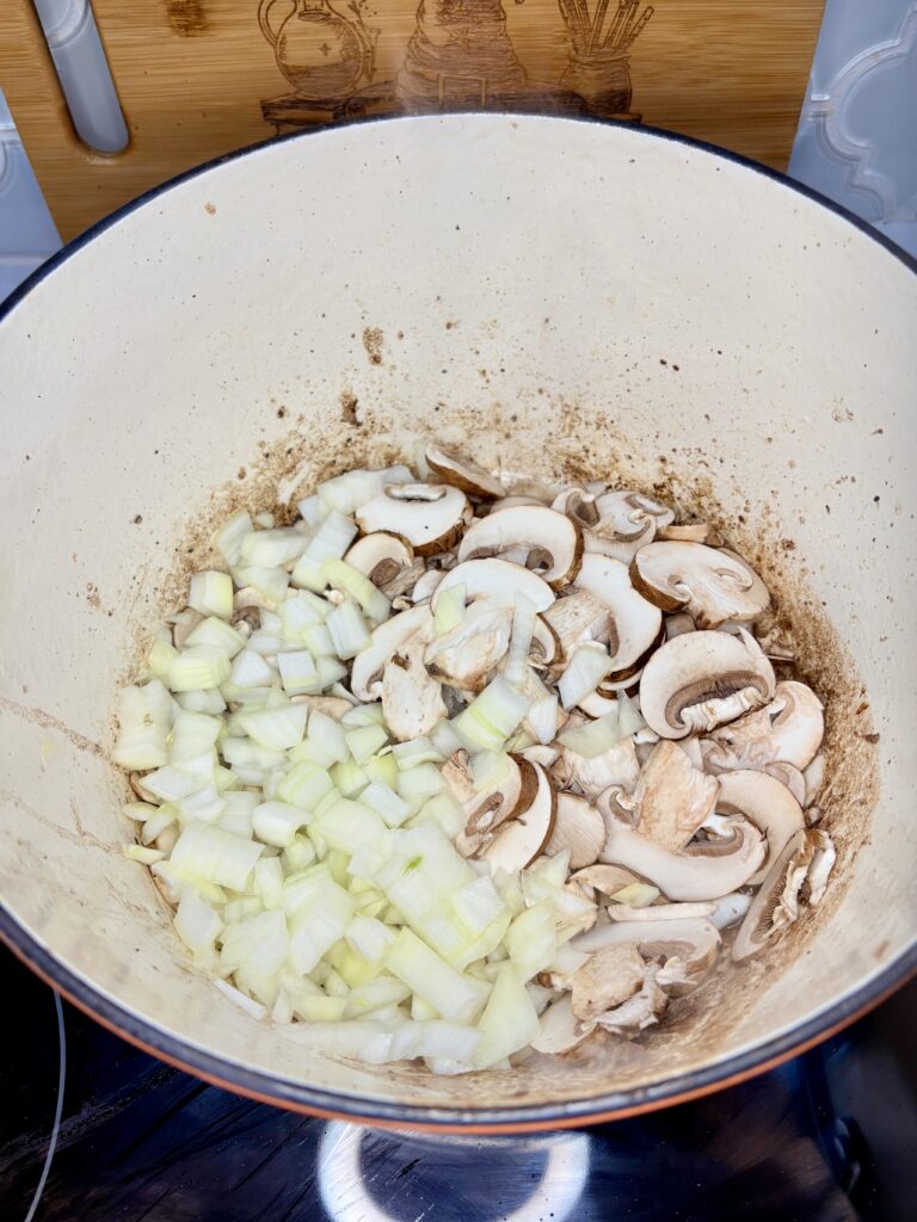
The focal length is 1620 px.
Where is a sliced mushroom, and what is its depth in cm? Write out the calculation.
Pixel: (689, 863)
Edge pixels: (601, 855), (759, 865)
Span in pixels = √((759 - 601)² + (865 - 855)²) = 158 px
Actual span ≈ 4.7 cm
Depth = focal length · actual span / span in pixels = 1620 · 4.7 / 158 = 48.2 cm
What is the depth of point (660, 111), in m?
0.517
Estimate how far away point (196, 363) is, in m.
0.505
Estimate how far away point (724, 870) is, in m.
0.476
